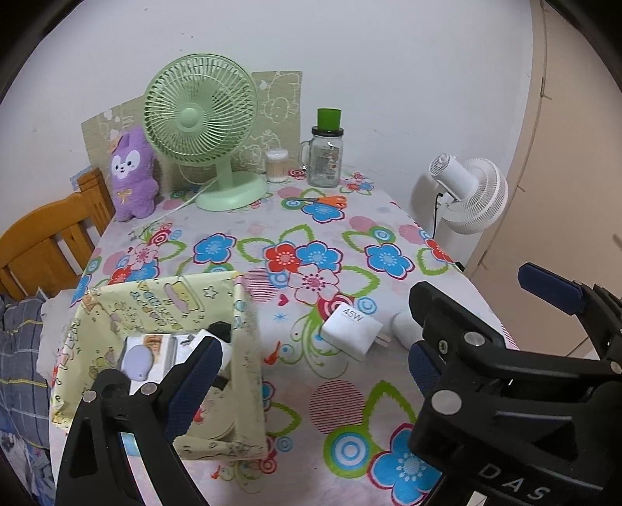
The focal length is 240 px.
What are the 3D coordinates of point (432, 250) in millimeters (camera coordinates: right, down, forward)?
(213, -38, 390)

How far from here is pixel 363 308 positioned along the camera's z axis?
0.30m

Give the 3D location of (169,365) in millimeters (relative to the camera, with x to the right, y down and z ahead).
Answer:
(-155, 101, 210)

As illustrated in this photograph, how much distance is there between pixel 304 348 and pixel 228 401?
0.10m

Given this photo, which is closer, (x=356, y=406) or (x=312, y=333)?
(x=356, y=406)

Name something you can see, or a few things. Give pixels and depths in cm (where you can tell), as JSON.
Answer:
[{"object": "yellow patterned box", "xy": [241, 350], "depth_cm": 15.6}, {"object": "wooden chair", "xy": [51, 241]}, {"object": "cotton swab tub", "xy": [277, 166], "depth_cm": 52.9}, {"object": "green desk fan", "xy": [200, 125], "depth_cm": 29.6}, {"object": "purple plush", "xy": [132, 175], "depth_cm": 38.8}, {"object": "white rounded case", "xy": [404, 329], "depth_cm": 26.0}]

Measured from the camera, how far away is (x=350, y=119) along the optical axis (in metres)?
0.56

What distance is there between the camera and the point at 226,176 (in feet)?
1.55

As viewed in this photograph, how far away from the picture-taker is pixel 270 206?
18.52 inches

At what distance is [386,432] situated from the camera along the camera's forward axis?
0.19 m

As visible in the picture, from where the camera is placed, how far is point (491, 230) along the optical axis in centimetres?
102.6

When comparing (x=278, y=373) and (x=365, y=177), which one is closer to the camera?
(x=278, y=373)

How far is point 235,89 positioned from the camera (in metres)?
0.27

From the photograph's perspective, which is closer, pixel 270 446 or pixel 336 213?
pixel 270 446

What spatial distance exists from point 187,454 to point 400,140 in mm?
840

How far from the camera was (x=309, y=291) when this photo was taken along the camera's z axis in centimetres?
31.8

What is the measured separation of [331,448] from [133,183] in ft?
1.96

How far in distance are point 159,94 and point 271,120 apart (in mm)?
317
